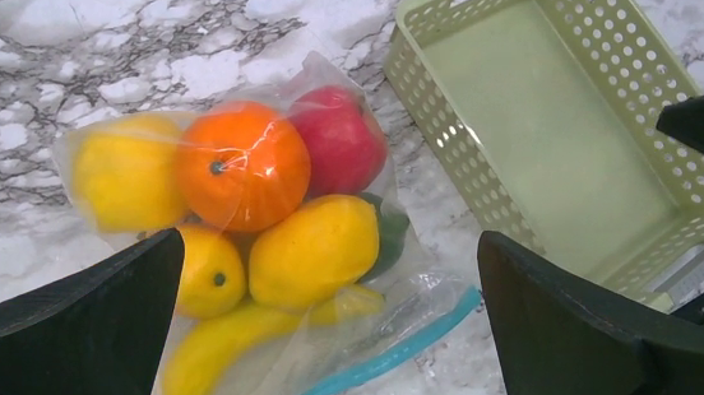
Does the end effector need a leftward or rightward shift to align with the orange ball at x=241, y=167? left
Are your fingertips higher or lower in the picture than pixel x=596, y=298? Higher.
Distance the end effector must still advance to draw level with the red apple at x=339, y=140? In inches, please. 5.4
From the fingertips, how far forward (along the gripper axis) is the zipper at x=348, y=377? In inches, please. 1.4
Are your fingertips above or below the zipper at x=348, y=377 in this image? Above.
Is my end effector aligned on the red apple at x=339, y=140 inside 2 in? No.
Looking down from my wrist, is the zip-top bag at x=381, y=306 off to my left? No.
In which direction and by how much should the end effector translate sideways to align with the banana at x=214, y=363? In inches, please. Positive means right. -3.0
